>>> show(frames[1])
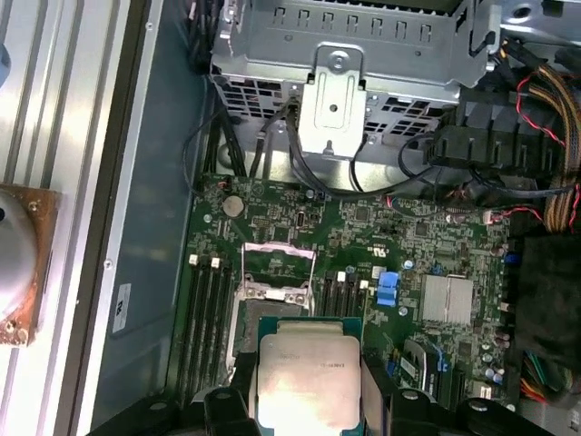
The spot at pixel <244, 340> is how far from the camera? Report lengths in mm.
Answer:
333
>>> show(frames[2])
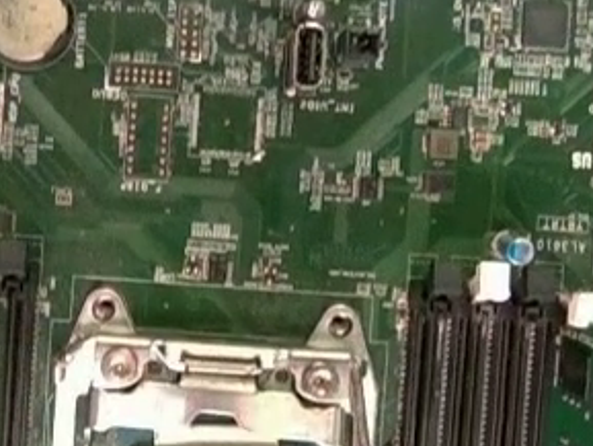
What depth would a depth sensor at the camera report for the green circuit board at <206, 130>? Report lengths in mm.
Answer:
191
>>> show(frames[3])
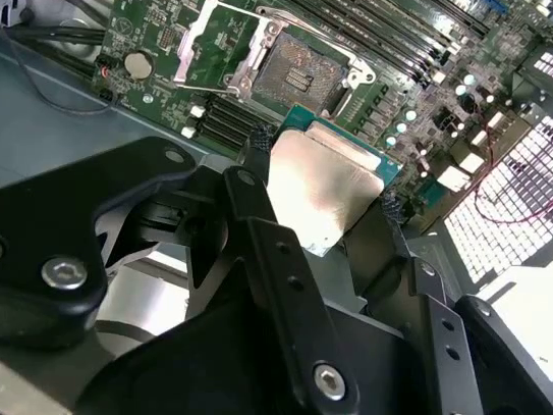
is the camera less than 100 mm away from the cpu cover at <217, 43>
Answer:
no
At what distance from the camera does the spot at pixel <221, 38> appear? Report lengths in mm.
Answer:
301
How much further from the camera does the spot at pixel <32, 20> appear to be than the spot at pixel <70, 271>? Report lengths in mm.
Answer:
252
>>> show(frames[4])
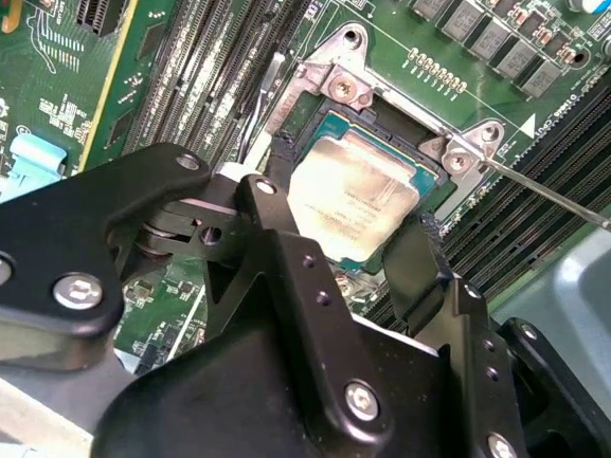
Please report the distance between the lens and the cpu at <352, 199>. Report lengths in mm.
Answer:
149
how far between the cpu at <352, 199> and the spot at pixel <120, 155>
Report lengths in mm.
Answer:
83
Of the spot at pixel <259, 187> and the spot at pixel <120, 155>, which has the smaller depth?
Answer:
spot at pixel <259, 187>
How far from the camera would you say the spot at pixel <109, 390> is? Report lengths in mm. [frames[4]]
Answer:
61
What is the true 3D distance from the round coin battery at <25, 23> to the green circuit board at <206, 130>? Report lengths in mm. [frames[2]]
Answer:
48
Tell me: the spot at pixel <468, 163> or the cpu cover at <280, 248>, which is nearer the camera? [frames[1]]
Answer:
spot at pixel <468, 163>
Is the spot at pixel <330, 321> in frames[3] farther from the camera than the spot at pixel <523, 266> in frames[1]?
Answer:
no
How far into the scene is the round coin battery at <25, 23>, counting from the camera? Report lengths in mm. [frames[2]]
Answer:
177
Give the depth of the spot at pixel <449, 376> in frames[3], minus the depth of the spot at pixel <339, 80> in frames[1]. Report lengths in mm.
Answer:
-197
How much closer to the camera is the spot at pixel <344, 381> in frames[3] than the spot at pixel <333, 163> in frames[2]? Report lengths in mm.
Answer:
132
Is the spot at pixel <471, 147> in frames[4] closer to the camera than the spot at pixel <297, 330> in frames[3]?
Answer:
no
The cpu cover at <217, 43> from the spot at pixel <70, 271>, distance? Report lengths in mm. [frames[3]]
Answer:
274
